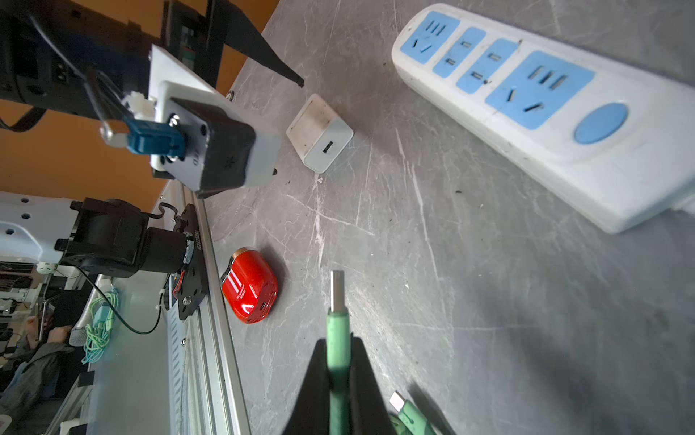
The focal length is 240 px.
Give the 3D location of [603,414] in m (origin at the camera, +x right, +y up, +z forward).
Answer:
(0.113, -0.081, 0.105)

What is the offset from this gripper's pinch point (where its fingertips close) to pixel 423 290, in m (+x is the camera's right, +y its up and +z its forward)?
(0.056, 0.002, 0.069)

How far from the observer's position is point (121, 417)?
0.42 meters

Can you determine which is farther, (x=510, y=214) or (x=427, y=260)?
(x=427, y=260)

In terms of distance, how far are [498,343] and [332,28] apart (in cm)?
36.3

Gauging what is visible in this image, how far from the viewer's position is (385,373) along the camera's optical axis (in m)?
0.17

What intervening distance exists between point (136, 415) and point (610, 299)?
0.58 m

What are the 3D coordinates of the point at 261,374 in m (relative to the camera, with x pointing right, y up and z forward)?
(-0.077, -0.148, 0.239)

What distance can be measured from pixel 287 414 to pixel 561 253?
227 millimetres

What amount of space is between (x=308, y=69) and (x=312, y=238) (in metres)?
0.23

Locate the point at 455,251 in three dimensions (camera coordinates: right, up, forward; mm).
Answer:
(75, -24, 158)

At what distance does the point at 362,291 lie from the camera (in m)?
0.19

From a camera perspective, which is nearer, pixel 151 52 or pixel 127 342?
pixel 151 52

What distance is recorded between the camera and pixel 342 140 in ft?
0.80

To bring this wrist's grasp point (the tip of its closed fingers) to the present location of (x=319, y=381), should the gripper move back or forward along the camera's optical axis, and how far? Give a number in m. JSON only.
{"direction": "back", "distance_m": 0.024}

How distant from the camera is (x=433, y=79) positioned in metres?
0.17

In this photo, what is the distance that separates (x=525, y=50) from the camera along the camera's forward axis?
0.446ft

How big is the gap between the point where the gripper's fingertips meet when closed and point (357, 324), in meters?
0.10

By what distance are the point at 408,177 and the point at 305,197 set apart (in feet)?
0.39

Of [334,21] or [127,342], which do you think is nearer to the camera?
[334,21]

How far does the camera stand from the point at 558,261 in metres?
0.13

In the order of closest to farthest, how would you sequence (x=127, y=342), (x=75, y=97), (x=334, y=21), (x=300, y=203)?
(x=75, y=97)
(x=300, y=203)
(x=334, y=21)
(x=127, y=342)

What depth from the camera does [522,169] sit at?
140mm

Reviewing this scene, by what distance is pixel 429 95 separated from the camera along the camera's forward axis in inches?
7.18

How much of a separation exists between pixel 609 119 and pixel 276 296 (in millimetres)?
257

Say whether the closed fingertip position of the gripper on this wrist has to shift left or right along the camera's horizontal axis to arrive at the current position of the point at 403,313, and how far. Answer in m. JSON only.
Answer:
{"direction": "right", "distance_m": 0.043}

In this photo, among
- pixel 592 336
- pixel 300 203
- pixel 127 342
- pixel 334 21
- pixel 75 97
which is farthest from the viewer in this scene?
pixel 127 342
